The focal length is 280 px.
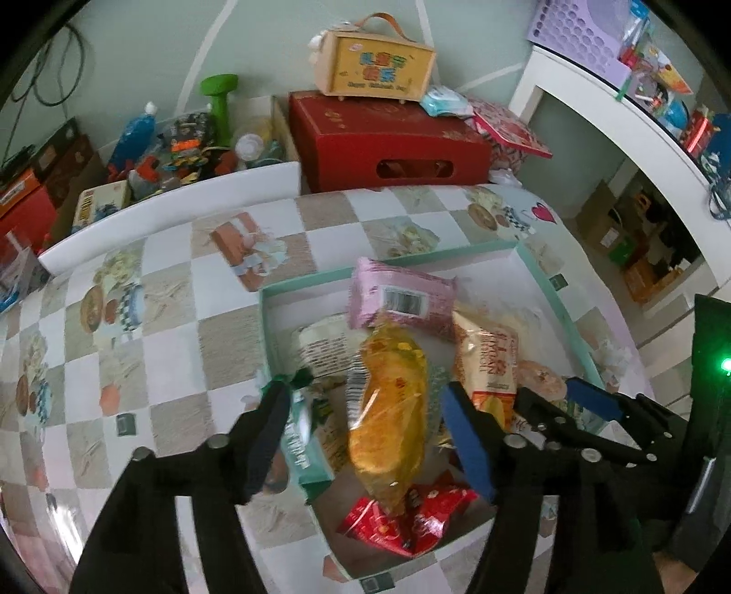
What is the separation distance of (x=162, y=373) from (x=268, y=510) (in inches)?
5.56

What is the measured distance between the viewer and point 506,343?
16.7 cm

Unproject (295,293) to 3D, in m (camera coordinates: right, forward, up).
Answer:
(-0.058, 0.232, 0.018)

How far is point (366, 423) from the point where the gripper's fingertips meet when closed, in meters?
0.028

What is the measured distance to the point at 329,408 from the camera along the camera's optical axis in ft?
0.593

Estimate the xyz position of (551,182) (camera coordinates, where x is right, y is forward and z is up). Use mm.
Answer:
(836, 946, 588)

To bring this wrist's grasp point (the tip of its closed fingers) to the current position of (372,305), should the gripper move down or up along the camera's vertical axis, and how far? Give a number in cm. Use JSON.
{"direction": "up", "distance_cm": 4.1}

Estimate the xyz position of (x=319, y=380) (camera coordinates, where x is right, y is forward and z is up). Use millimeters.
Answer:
(-32, 194, -47)

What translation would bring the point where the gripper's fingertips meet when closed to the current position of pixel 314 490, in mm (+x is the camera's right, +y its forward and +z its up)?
(-29, 11, -70)

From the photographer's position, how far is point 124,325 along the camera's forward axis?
198mm

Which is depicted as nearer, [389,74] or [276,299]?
[276,299]

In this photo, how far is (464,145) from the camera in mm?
399

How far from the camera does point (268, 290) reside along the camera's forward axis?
0.215m

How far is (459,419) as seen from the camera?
9.5cm

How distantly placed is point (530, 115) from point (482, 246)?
1.920 feet

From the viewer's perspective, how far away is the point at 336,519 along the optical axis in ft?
0.531

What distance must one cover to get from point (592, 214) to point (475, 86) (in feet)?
3.829

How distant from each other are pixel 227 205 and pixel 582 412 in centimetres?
46.4

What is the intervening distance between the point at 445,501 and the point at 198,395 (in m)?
0.195

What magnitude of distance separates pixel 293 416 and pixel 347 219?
0.706 feet

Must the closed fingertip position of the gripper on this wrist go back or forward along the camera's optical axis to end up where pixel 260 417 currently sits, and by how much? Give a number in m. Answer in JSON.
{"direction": "back", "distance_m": 0.046}

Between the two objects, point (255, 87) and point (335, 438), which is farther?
point (255, 87)

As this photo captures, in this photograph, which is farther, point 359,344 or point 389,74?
point 389,74

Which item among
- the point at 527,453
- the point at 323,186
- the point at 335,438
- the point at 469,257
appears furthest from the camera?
the point at 323,186

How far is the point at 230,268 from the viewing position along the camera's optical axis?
0.243 meters

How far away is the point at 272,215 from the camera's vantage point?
0.278 meters

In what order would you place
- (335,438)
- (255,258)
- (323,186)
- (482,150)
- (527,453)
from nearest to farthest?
1. (527,453)
2. (335,438)
3. (255,258)
4. (323,186)
5. (482,150)
